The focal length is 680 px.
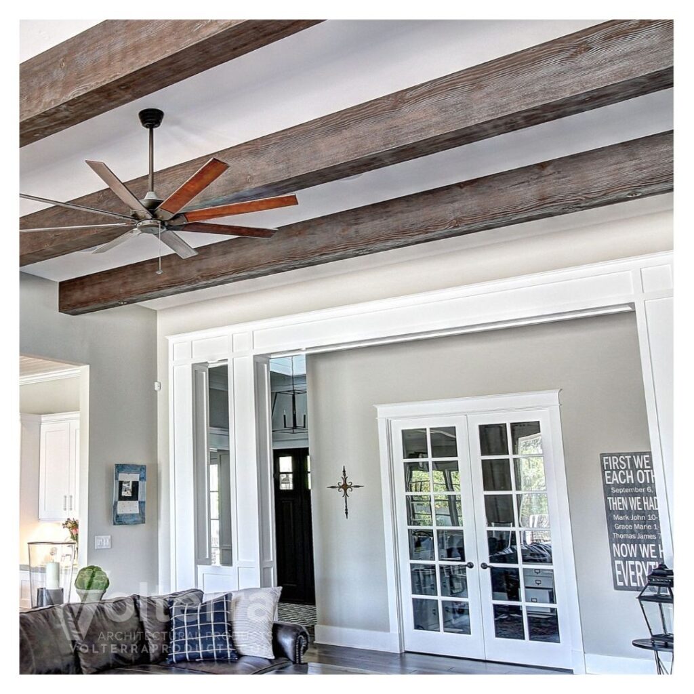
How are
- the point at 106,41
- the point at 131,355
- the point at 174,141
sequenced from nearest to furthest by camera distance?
the point at 106,41
the point at 174,141
the point at 131,355

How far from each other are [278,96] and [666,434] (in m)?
2.96

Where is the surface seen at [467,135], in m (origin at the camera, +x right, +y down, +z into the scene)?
(0.50, -0.87, 2.80)

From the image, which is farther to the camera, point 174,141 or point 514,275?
point 514,275

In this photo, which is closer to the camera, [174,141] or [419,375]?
[174,141]

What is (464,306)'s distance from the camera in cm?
497

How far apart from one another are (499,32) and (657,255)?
233cm

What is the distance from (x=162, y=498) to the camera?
616 centimetres

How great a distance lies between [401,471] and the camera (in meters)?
5.90

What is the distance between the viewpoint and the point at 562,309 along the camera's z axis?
4.62 m

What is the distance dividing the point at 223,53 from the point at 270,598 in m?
3.24

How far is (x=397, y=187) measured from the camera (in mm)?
3965

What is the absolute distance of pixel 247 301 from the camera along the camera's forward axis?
600cm

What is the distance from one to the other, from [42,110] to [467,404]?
3.97 meters

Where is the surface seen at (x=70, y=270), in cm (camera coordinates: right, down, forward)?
(-215, -60, 529)

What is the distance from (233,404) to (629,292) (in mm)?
3296

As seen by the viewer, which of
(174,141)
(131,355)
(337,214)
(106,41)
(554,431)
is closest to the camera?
(106,41)

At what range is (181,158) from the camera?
3.53 meters

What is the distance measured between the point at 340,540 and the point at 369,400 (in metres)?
1.28

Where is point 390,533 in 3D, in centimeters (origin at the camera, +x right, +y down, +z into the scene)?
(37, 159, 584)

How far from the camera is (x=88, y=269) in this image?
5289mm

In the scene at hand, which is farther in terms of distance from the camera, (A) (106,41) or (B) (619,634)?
(B) (619,634)

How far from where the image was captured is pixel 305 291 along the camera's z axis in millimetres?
5703
